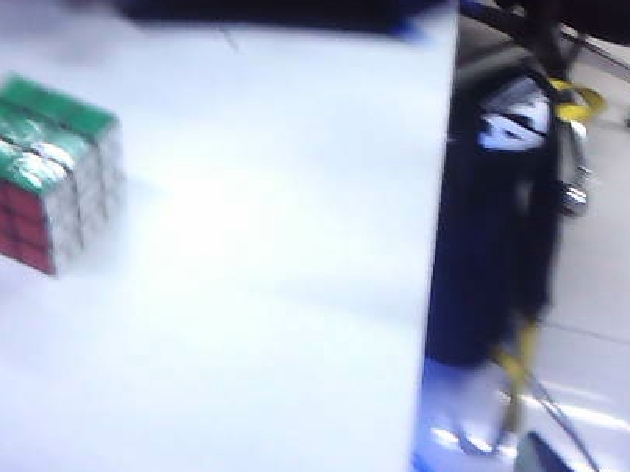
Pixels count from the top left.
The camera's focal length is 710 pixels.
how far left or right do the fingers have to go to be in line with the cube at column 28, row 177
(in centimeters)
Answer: left by 10.9 cm
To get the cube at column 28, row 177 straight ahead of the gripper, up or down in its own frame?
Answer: down
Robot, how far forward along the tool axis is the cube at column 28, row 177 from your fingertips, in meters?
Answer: ~0.187 m
